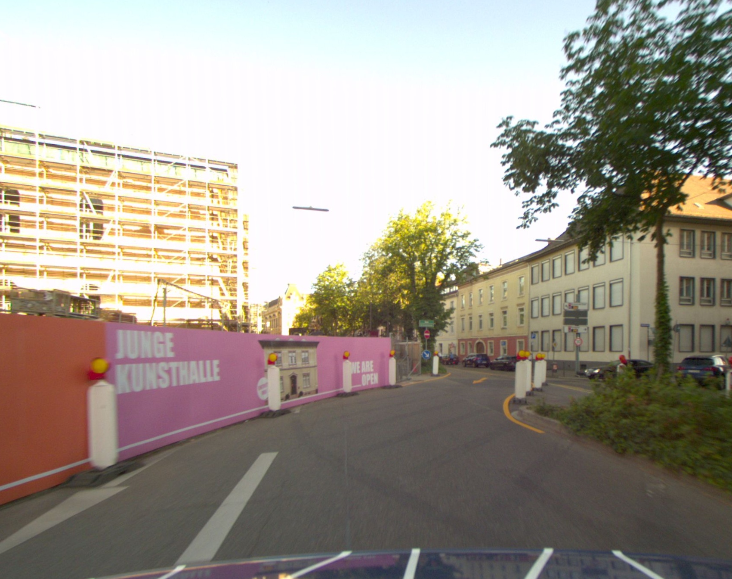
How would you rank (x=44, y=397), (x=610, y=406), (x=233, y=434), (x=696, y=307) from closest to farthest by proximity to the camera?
(x=44, y=397), (x=610, y=406), (x=233, y=434), (x=696, y=307)

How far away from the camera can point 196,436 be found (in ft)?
24.2

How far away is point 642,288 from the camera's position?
25603 mm

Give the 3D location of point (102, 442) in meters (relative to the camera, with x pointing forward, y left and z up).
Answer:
(5.16, 3.25, -1.95)

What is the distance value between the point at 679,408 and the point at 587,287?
98.0 ft

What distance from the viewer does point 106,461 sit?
5080 mm

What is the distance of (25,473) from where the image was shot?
4509 mm

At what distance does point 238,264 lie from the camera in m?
41.9

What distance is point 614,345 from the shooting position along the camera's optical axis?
90.5 ft

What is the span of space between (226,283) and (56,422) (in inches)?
1433

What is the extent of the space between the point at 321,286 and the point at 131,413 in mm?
40588

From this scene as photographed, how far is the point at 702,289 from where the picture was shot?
30.9 m

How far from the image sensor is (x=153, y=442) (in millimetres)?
6370

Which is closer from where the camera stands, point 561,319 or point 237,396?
point 237,396

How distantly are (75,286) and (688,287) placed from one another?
48591 millimetres

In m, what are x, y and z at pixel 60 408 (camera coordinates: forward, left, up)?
(5.01, 3.56, -1.45)

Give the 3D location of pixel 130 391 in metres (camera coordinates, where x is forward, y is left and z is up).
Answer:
(6.10, 3.40, -1.54)

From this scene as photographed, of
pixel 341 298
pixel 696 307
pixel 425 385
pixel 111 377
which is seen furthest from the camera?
pixel 341 298

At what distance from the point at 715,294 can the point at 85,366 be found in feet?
118

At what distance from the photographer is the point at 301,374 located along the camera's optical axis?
1134 centimetres

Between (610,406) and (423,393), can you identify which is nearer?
(610,406)

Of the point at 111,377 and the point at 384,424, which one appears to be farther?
the point at 384,424

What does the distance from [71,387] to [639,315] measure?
30682mm
